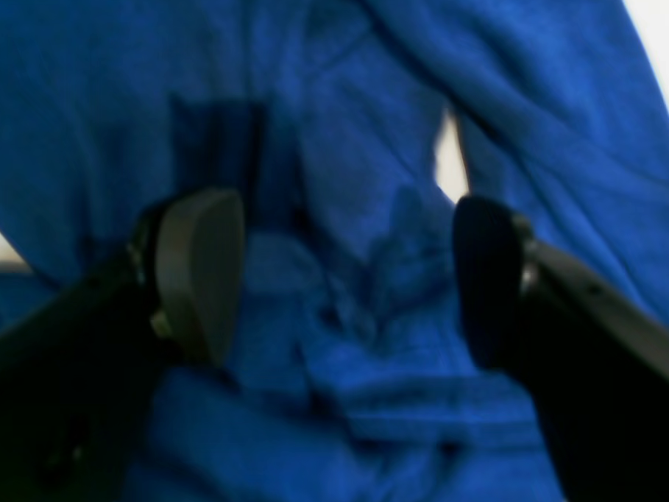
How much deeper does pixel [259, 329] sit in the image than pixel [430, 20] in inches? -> 1.0
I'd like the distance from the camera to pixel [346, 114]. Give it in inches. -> 4.7
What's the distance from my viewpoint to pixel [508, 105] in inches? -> 4.8
